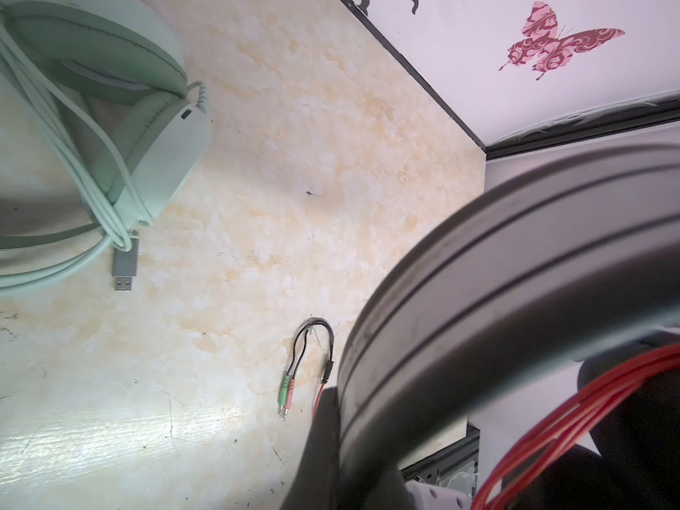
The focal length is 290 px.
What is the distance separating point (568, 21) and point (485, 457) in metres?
0.919

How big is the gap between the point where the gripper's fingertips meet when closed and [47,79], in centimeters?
23.5

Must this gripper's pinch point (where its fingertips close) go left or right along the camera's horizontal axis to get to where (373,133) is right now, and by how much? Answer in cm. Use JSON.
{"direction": "right", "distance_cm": 5.7}

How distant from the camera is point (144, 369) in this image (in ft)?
0.905

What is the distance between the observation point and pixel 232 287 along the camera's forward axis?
1.075 ft

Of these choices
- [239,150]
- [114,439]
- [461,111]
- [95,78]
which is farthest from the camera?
[461,111]

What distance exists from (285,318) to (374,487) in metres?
0.329

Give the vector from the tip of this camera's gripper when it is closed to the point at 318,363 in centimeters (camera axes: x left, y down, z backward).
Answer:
(3.0, 9.7, -31.7)

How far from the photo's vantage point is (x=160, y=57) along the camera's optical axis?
0.646 ft

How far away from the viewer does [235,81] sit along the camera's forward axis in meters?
0.323

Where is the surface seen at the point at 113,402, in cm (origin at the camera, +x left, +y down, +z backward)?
(20.1, 12.2, -26.1)

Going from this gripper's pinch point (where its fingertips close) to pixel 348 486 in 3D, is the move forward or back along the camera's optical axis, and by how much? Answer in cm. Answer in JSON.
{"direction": "back", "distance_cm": 3.6}

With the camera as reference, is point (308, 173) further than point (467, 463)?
No

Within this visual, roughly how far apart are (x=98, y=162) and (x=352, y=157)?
0.328 meters

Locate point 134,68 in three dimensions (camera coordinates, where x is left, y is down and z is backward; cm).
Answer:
(13.9, -11.7, -18.9)

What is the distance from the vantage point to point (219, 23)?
308 millimetres

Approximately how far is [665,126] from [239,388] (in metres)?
0.936

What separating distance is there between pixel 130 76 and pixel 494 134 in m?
0.857

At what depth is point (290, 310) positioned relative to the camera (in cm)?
38.1

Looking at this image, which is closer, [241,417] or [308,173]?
[241,417]

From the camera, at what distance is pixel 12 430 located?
0.223 meters

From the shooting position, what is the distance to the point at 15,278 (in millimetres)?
207

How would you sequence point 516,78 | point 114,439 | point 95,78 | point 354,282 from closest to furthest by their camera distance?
point 95,78 < point 114,439 < point 354,282 < point 516,78

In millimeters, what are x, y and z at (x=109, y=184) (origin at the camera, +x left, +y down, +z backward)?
(155, -45, -193)

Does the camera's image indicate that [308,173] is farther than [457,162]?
No

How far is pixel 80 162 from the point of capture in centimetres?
18.4

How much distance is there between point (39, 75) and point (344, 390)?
0.773ft
